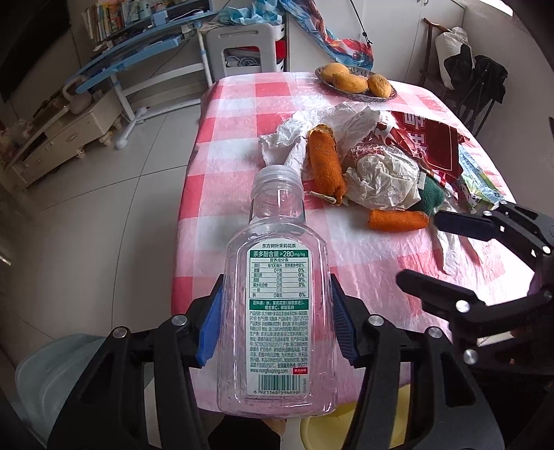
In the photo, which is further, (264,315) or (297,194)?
(297,194)

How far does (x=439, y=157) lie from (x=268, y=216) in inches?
8.09

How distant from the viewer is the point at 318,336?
8.3cm

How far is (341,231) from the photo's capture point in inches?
6.98

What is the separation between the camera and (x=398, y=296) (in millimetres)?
146

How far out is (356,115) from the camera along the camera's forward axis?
19.7 cm

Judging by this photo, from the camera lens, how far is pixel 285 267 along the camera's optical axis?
0.10m

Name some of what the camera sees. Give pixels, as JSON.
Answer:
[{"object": "clear plastic bottle", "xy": [277, 305]}]

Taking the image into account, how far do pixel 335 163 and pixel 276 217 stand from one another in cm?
10.1

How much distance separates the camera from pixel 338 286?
101mm

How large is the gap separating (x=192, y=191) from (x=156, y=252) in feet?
1.85

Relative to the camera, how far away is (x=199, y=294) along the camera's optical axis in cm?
15.1

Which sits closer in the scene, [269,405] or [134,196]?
[269,405]

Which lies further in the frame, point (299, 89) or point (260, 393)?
point (299, 89)

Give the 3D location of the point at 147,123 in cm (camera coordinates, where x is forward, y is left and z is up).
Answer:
(107.6, 82.3, 65.5)

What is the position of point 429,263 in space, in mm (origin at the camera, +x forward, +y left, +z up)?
(158, -141, -36)

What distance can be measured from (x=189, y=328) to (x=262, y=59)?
116.1 cm

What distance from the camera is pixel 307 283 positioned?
0.317 ft
